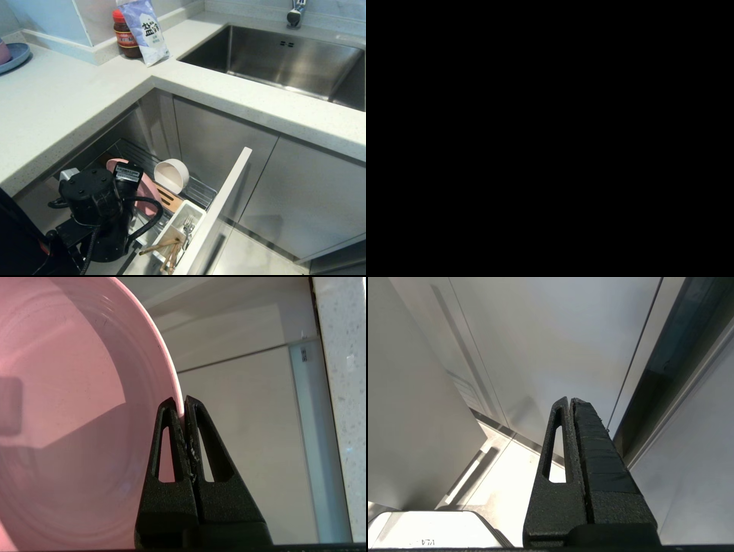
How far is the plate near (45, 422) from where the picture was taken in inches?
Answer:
Roughly 8.0 inches.
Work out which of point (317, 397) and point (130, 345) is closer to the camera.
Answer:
Point (130, 345).
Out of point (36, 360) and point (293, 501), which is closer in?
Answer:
Point (36, 360).
